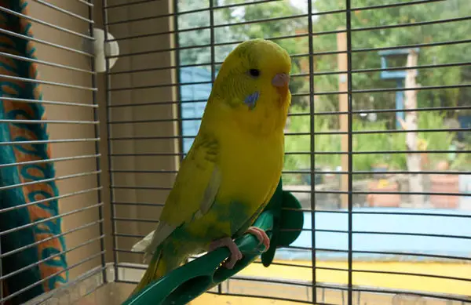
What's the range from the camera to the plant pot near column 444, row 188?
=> 478.5 cm
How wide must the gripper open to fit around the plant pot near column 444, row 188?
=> 26.0 cm
